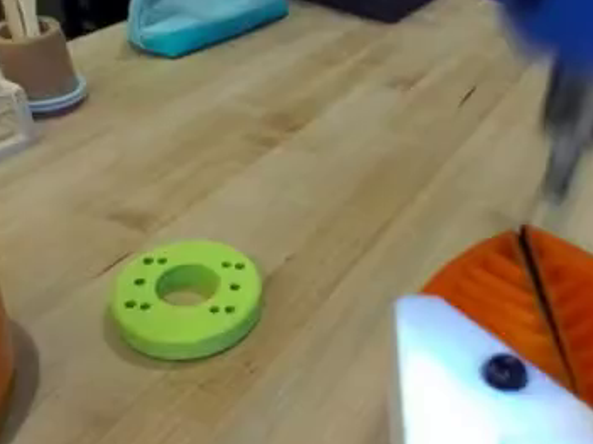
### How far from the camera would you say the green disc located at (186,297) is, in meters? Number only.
0.397

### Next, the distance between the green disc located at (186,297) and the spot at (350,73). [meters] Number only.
0.374

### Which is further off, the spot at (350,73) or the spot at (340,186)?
spot at (350,73)

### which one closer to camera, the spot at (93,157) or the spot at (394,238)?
spot at (394,238)

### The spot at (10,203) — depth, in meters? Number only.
0.477

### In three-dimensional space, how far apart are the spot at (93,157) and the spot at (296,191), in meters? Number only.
0.172

